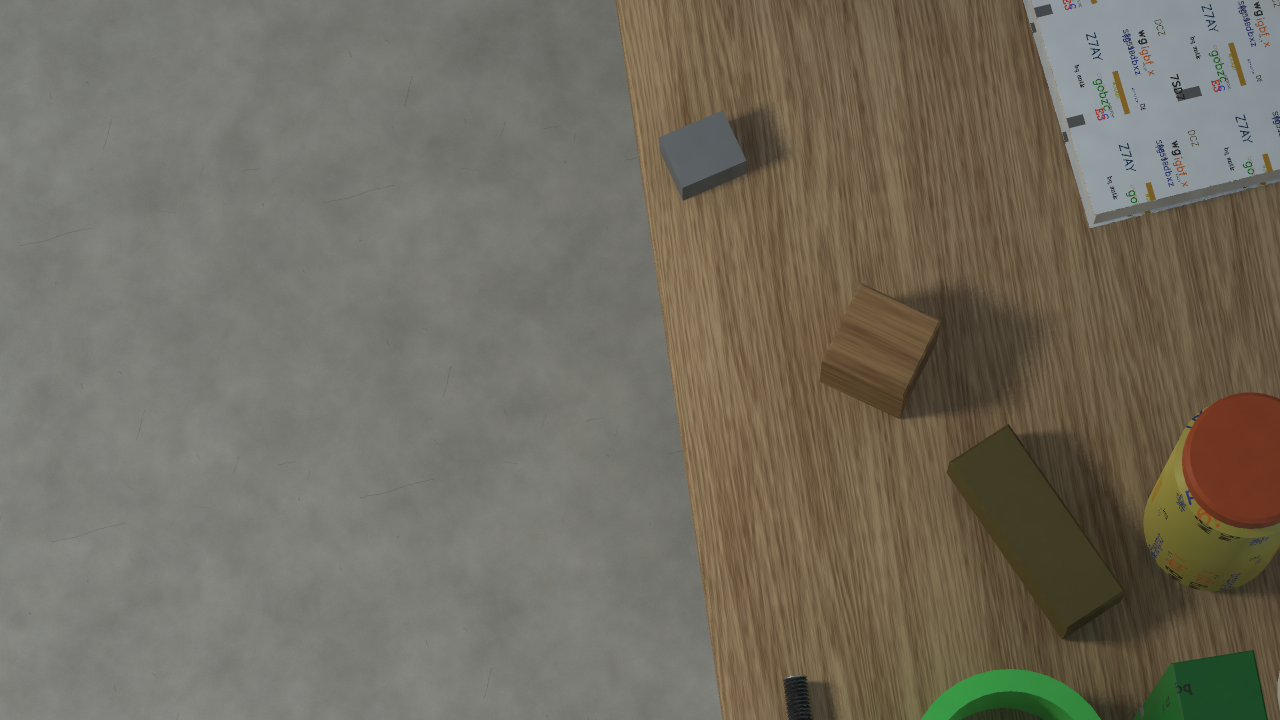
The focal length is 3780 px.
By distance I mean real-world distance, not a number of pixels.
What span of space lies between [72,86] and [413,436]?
1.228 ft

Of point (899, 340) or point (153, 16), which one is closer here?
point (899, 340)

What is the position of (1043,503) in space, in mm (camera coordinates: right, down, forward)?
(192, 68, 1801)

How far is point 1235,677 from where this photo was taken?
63.66 inches

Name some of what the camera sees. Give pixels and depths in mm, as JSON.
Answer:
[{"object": "block", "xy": [1035, 531], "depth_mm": 1798}]

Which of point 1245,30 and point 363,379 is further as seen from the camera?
point 363,379

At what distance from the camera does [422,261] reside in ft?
9.147

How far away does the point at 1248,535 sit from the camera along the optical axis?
66.45 inches

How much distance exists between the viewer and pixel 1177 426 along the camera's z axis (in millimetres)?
1835

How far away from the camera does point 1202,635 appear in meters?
1.809

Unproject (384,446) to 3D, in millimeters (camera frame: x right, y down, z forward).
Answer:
(-186, 63, 2753)

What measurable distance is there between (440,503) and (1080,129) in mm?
986

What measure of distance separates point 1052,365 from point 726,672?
0.220 m

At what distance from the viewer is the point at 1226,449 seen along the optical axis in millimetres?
1678

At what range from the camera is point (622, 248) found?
9.146 feet

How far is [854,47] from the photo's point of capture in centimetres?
188.7

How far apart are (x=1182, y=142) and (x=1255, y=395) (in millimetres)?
204

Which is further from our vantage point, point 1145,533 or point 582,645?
point 582,645
